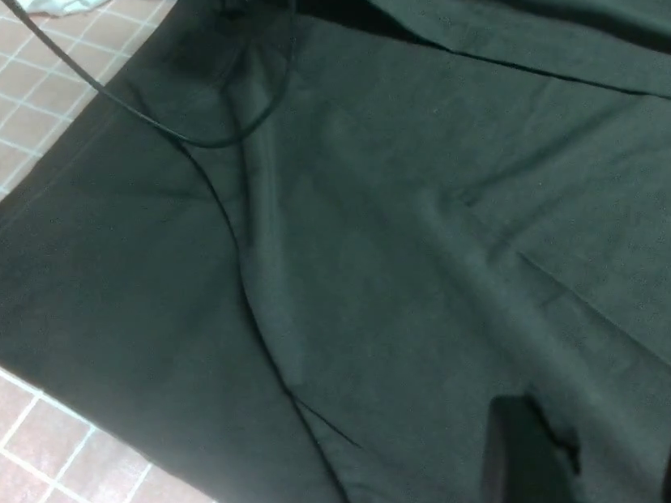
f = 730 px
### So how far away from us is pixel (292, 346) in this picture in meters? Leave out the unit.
0.457

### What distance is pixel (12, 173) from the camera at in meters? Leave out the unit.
0.575

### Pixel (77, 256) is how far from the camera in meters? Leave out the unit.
0.523

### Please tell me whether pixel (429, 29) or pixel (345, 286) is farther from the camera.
pixel (429, 29)

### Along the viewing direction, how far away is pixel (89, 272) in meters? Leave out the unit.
0.513

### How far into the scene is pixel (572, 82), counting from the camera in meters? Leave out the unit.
0.536

